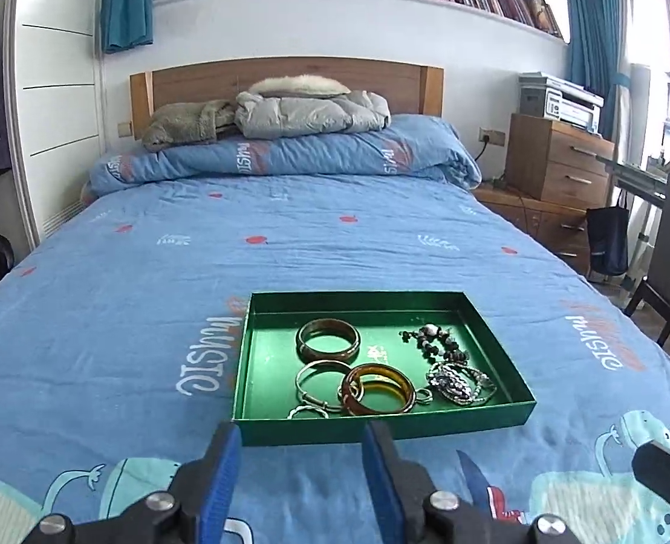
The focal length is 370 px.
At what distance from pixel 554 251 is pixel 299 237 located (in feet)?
5.29

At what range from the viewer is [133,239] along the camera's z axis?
761 mm

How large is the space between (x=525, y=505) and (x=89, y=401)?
460mm

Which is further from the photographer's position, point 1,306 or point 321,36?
point 321,36

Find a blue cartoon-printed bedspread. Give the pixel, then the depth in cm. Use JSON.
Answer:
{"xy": [113, 312], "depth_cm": 48.9}

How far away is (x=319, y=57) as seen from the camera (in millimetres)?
1614

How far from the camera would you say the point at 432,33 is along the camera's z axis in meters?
1.63

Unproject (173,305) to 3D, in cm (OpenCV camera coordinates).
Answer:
(-23.7, 4.5, 51.0)

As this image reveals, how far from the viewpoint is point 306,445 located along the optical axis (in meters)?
0.31

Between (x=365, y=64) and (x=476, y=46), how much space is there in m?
0.66

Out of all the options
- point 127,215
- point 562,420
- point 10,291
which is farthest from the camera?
point 127,215

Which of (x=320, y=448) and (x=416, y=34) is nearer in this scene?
(x=320, y=448)

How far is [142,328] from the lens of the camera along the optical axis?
1.483 ft

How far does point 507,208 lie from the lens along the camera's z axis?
5.404 ft

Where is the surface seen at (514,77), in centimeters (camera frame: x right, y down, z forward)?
(103.7, -115.3, 174.8)

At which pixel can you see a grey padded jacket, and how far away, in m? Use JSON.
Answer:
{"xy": [307, 106], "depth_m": 1.328}

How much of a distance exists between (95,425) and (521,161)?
213.0 cm

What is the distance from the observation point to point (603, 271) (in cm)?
150.8

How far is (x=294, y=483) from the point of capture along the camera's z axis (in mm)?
273
